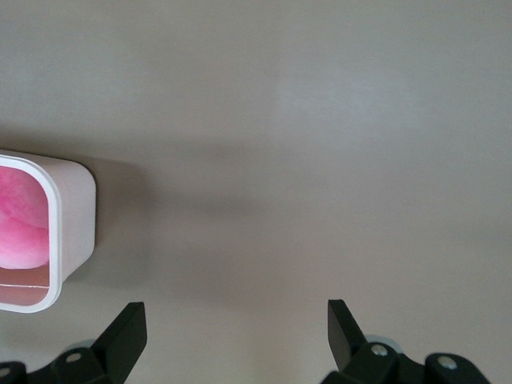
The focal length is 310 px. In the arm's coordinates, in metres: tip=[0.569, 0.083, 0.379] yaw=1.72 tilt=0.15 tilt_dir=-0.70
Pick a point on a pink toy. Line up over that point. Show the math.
Pink toy: pixel (24, 202)
Spot straight below the gripper: (273, 181)
Error right in the picture: about -0.360 m
Error up in the picture: about -0.009 m
Picture right, in the arm's axes = (cos(yaw), sin(yaw)) = (cos(1.72), sin(1.72)) = (-0.149, 0.989)
Picture up, in the arm's axes = (-sin(yaw), cos(yaw)) = (-0.989, -0.149)
Move = error right * picture right + error up * picture up = -0.360 * (-0.149, 0.989) + (-0.009) * (-0.989, -0.149) = (0.063, -0.355) m
Goal = tip + move = (0.569, 0.083) + (0.063, -0.355) = (0.632, -0.272) m
Length of the move = sqrt(0.063^2 + (-0.355)^2) = 0.361 m
Already lined up (within 0.02 m)? 0.361 >= 0.02, so no
